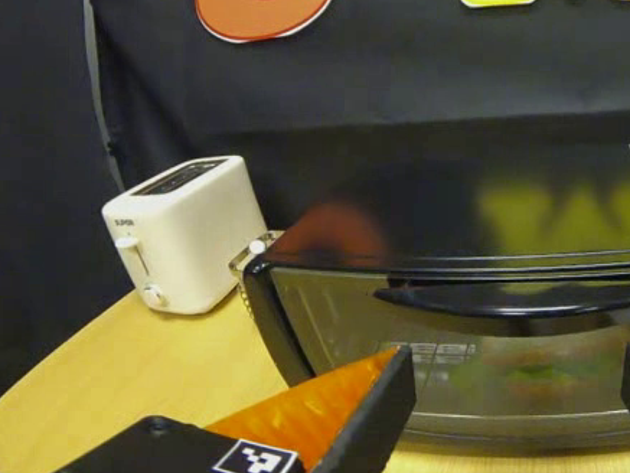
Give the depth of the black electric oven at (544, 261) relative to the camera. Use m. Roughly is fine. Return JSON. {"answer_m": 0.18}
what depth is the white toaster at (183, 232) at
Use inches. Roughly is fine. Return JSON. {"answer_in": 20}
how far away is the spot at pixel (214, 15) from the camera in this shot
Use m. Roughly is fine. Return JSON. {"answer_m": 0.66}
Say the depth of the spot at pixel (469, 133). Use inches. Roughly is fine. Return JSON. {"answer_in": 22}
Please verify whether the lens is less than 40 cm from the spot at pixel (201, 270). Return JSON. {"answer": false}
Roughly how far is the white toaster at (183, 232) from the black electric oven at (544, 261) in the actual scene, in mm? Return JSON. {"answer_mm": 410}
